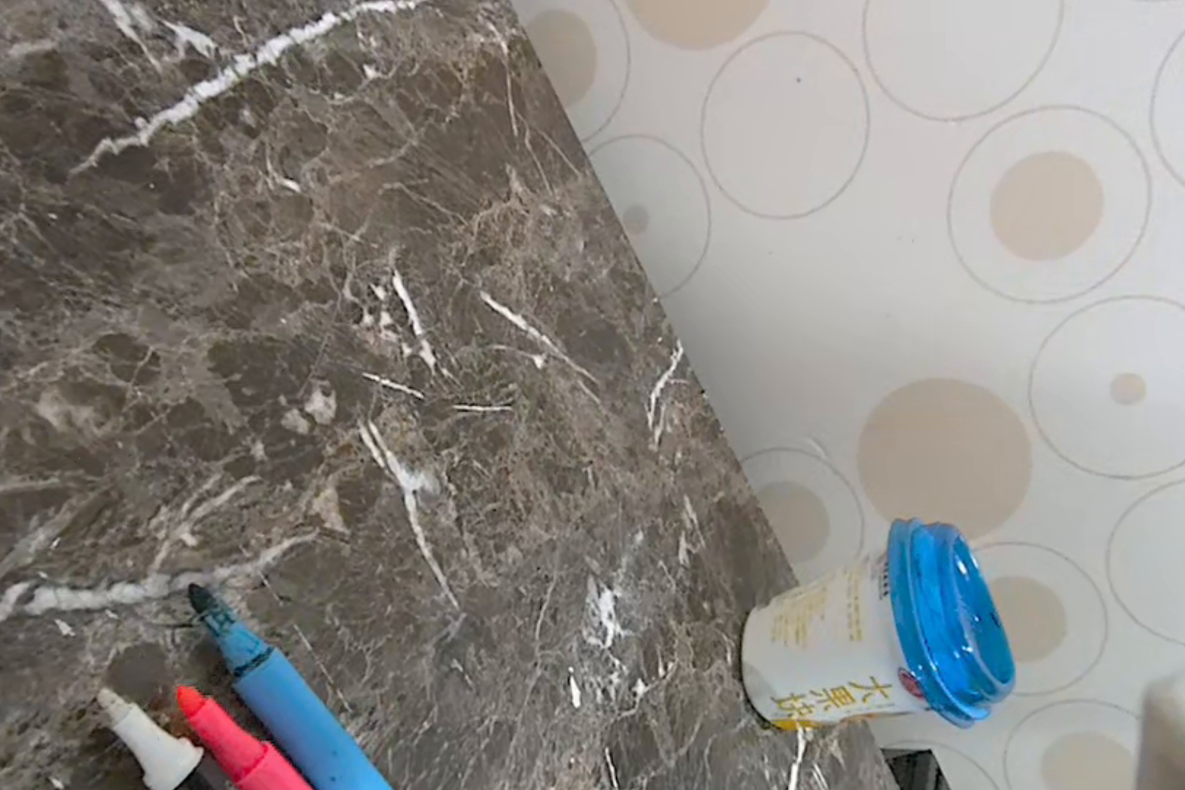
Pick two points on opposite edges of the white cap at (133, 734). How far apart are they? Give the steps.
True span ≈ 2.5 cm
Edges: (102, 707), (183, 778)
Span in the image = sqrt((183 - 102)^2 + (778 - 707)^2) = 108 px
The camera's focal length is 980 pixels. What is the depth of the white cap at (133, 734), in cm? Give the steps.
Distance = focal length * true span / span in the image = 980 * 2.5 / 108 = 22.7 cm
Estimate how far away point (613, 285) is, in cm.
54.8
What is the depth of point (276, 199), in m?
0.352
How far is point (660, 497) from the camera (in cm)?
50.4
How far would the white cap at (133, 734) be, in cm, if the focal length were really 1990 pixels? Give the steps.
Distance = focal length * true span / span in the image = 1990 * 2.5 / 108 = 46.1 cm
